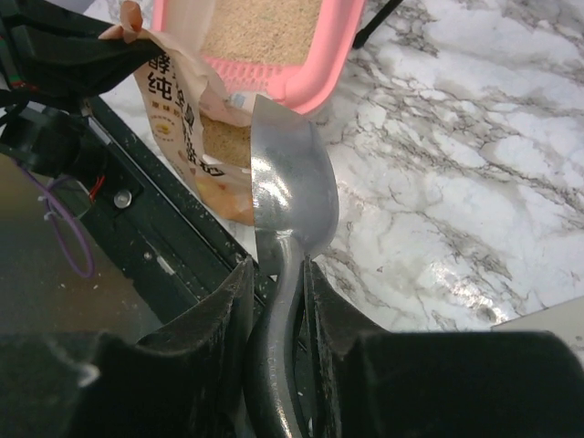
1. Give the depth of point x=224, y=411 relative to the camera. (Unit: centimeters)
8.5 cm
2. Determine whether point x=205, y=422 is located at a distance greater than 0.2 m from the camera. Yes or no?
No
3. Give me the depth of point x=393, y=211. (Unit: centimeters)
46.9 cm
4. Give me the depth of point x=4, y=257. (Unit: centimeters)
58.9 cm
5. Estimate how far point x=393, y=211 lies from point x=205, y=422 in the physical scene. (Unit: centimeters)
42.9 cm
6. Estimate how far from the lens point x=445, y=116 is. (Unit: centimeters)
47.4 cm
